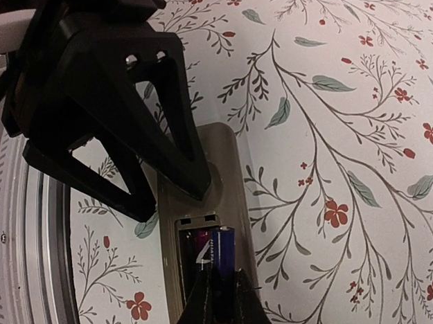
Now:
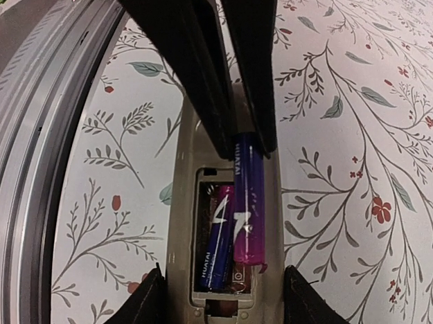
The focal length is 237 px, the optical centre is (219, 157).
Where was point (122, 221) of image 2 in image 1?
[113, 256]
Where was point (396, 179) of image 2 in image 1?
[354, 176]
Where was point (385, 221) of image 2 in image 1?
[341, 225]
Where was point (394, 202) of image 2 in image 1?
[352, 202]
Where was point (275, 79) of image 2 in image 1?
[218, 98]
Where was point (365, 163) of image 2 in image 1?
[316, 167]
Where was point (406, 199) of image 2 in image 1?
[367, 196]
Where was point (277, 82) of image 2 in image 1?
[220, 100]
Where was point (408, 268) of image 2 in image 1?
[371, 268]
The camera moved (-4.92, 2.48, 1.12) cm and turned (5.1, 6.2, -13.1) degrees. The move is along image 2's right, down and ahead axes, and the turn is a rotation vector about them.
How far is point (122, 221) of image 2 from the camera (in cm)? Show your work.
In image 1: (113, 256)
Lens distortion: too large to triangulate
Depth ≈ 11.2 cm
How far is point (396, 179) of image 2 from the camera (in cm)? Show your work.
In image 1: (354, 176)
Lens distortion: too large to triangulate
Depth ≈ 11.8 cm
